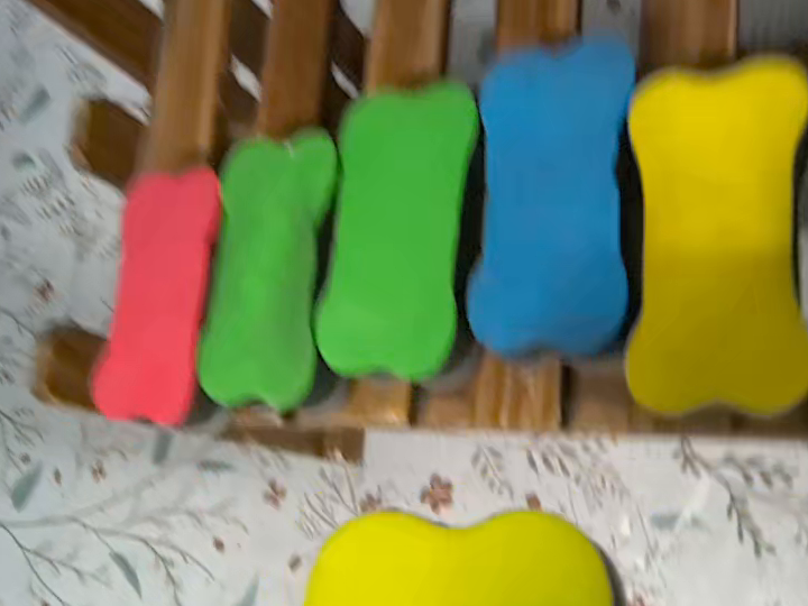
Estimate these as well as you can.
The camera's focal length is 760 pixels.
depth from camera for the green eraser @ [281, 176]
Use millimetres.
220 millimetres
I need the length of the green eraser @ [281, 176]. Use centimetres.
7.3 centimetres
